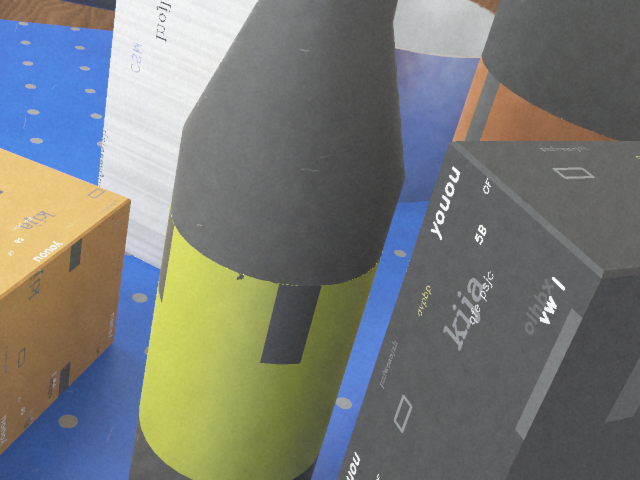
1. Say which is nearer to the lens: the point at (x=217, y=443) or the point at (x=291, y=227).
the point at (x=291, y=227)
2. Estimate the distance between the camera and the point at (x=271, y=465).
about 24.9 centimetres
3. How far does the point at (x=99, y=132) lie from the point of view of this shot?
about 50.7 centimetres
